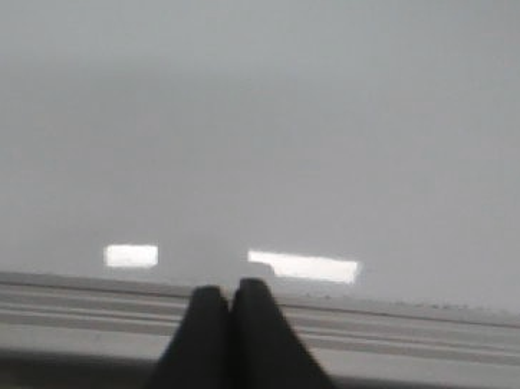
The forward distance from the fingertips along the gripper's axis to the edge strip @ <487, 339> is 42 millimetres.
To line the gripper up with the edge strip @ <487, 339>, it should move 60 millimetres right and 32 millimetres down.
